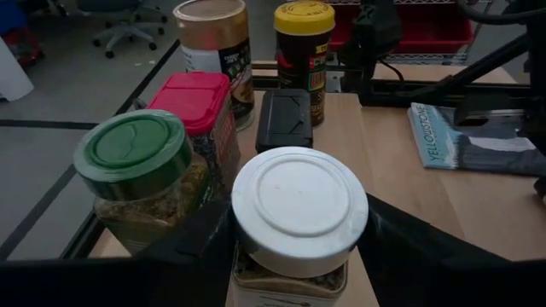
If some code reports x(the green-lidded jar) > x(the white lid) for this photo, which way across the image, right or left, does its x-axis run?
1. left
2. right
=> 1.
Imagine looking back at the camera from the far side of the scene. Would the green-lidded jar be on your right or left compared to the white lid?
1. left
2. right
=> 2.
